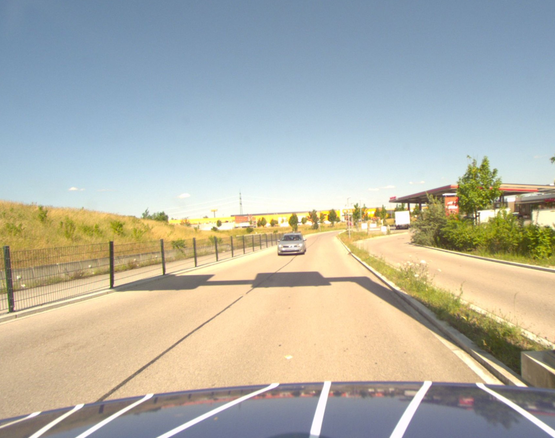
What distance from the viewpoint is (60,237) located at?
878 inches

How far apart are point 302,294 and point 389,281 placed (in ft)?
8.58

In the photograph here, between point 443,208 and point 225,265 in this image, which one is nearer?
point 225,265

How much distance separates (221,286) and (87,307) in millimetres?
3333

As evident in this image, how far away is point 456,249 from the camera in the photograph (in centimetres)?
1550

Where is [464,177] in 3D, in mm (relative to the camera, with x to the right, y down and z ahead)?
(10621, -2405, 15423)

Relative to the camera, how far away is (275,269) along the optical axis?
518 inches

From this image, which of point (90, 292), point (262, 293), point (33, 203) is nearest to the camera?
point (262, 293)

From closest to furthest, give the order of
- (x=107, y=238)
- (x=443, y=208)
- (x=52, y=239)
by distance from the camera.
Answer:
1. (x=443, y=208)
2. (x=52, y=239)
3. (x=107, y=238)

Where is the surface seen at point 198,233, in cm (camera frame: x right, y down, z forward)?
(-959, 198, 3994)

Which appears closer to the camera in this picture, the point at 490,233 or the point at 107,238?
the point at 490,233

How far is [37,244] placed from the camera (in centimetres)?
1941

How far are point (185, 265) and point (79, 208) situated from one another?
1048 inches

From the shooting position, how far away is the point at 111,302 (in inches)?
326

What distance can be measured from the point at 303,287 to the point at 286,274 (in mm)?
2676

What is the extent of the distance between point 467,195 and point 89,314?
56.0 feet

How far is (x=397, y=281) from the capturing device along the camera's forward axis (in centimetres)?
841

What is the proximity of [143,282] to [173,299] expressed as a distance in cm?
397

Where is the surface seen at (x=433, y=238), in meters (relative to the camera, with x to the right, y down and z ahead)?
(10.27, 1.25, 18.06)

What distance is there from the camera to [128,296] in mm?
9102

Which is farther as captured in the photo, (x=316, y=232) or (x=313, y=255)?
(x=316, y=232)

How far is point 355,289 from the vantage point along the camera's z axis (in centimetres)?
809

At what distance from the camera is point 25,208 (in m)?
27.9
